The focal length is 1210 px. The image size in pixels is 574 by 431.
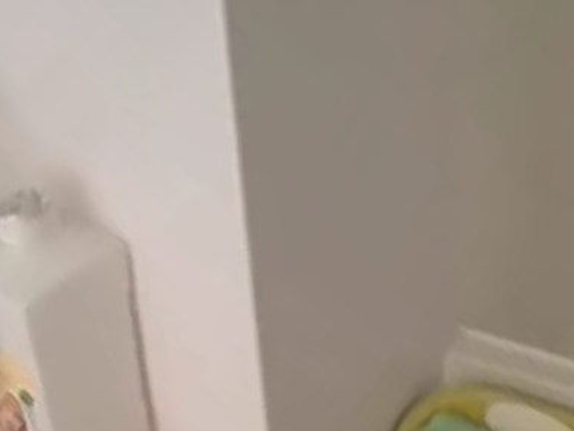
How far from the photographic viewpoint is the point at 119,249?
0.649 metres

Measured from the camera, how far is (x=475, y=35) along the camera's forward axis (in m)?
0.711

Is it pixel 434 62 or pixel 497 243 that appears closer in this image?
pixel 434 62

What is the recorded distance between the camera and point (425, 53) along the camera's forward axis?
68.7 centimetres

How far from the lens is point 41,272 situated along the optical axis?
2.059 feet

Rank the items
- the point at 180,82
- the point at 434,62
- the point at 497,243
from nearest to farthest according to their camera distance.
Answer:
the point at 180,82 → the point at 434,62 → the point at 497,243

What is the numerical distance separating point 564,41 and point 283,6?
22.6 cm

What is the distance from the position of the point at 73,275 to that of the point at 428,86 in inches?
8.97

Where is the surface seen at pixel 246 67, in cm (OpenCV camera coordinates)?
(-2.0, -7.0, 57.6)

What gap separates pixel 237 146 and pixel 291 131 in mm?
44

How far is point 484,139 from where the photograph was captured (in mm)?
733

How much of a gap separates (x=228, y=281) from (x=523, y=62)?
240 mm

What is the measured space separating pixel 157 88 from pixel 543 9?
0.828ft

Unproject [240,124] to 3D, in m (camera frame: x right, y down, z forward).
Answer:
(-0.023, -0.044, 0.582)

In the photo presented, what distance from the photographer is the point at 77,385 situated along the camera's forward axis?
2.182ft

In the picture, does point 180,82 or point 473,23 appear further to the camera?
point 473,23

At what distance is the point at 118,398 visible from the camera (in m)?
0.689

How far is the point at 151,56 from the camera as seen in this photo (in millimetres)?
626

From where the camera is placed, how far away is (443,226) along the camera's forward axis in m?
0.724

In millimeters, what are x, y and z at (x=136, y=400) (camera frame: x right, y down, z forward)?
(-88, 108, 699)

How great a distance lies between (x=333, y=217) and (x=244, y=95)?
107mm

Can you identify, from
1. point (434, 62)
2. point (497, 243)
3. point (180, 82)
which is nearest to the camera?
point (180, 82)
